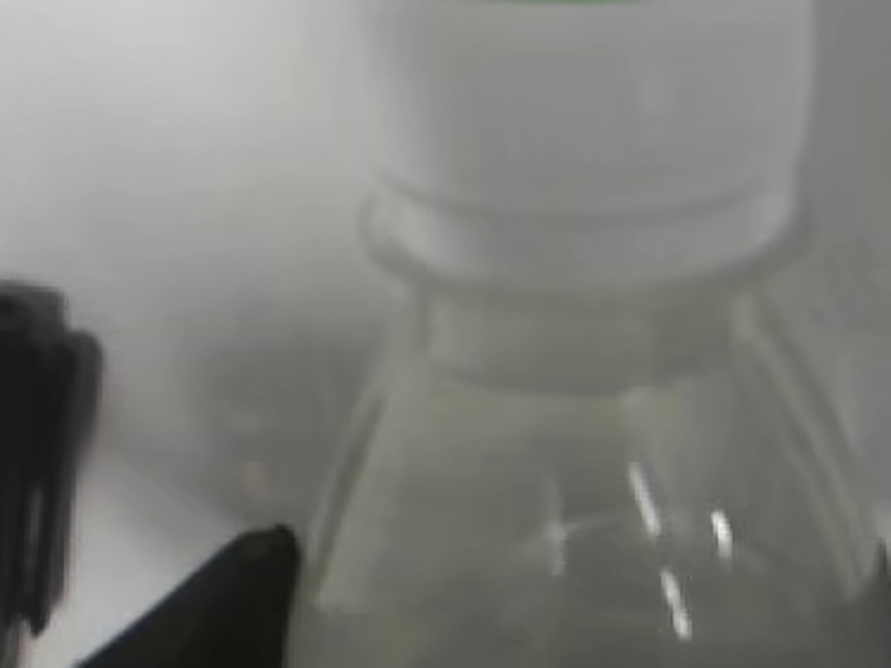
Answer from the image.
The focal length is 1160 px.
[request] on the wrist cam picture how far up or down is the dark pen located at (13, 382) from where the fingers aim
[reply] Approximately 27 mm up.
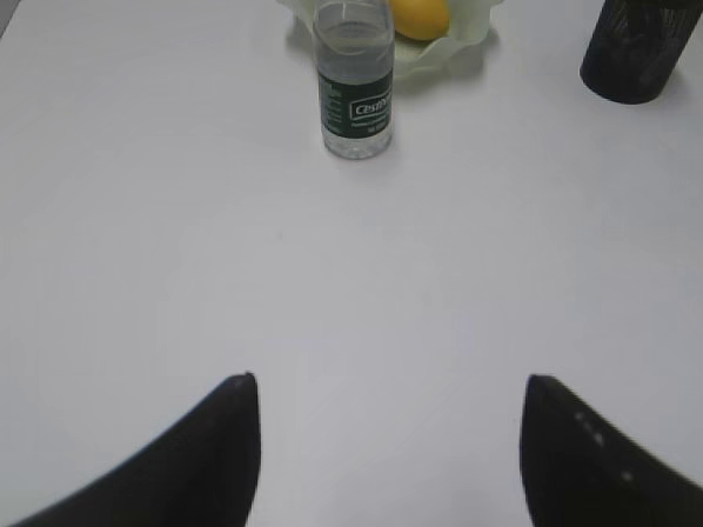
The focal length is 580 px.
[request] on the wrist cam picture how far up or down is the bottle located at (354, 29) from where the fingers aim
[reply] Approximately 81 mm up.
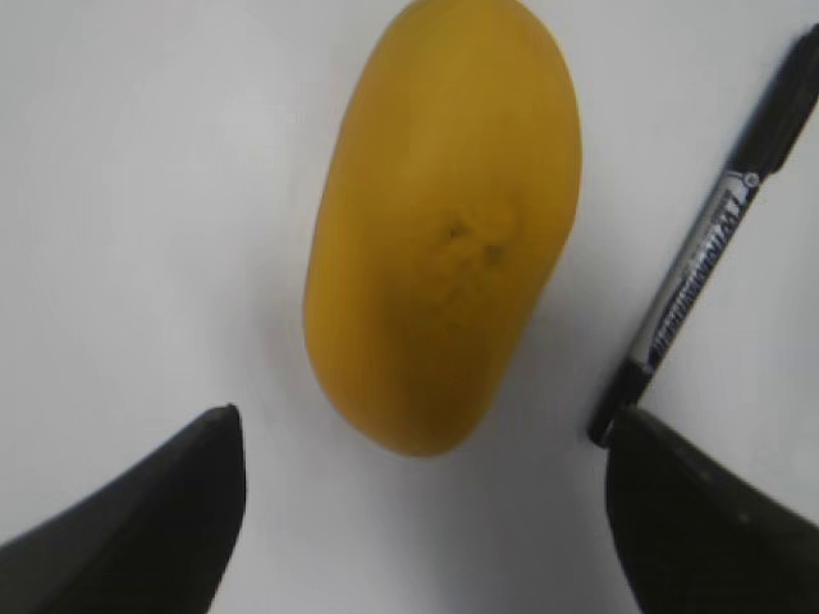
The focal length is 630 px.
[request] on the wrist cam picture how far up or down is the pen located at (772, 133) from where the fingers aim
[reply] Approximately 50 mm up.
